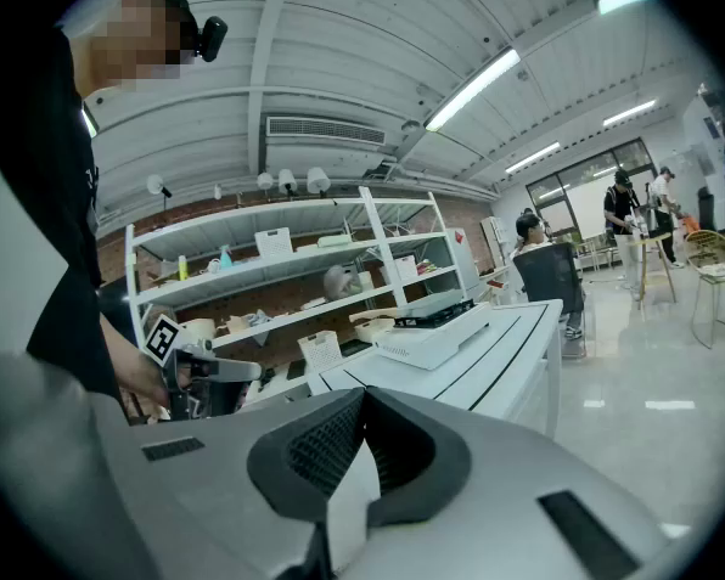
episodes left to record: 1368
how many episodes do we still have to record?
There are 1368 episodes left to record.
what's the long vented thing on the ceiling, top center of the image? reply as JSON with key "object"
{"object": "air conditioning vent"}
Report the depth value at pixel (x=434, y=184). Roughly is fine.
approximately 10 feet
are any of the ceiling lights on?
Yes, the ceiling lights are on.
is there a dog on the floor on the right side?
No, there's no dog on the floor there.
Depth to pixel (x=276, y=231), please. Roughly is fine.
approximately 4 feet
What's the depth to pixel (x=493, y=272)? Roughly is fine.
approximately 9 feet
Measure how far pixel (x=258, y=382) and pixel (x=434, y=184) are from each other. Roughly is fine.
approximately 13 feet
